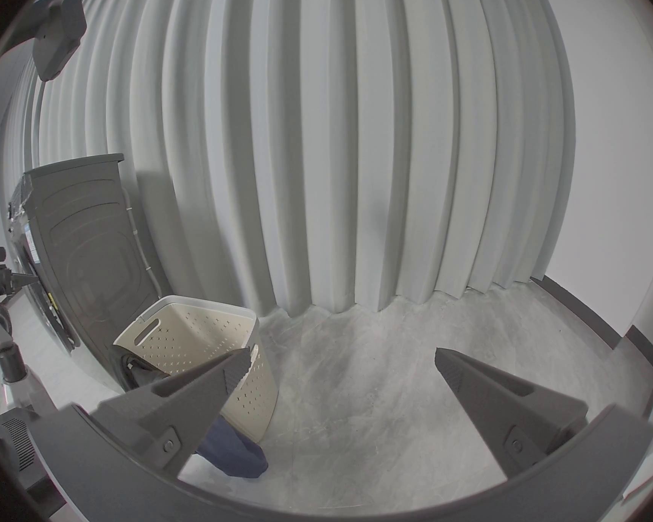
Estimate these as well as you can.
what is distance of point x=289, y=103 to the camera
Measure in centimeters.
Close to 56.3 cm.
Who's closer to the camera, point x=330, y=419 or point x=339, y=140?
Looks like point x=330, y=419.
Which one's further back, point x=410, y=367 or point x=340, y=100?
It's point x=410, y=367.
